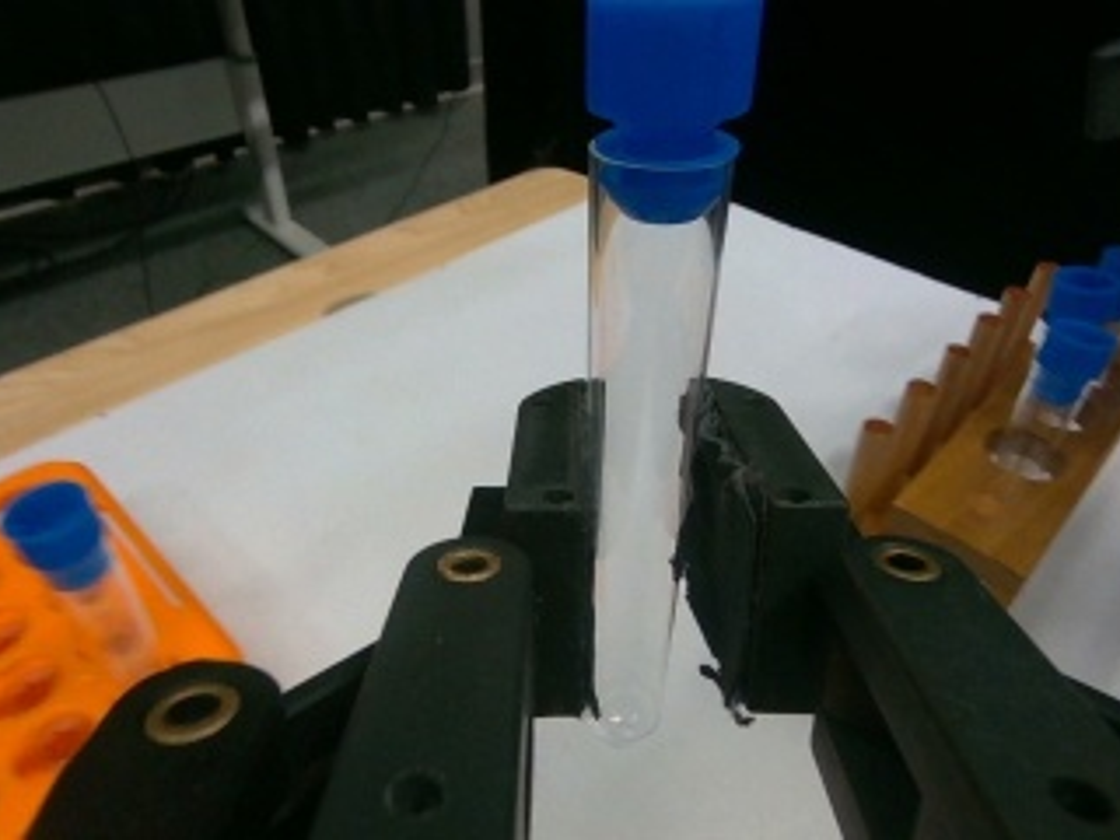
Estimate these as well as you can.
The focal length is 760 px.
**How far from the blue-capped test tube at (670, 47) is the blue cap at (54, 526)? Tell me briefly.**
Around 6 in.

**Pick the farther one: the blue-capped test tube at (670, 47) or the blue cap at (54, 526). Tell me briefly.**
The blue cap, I'd say.

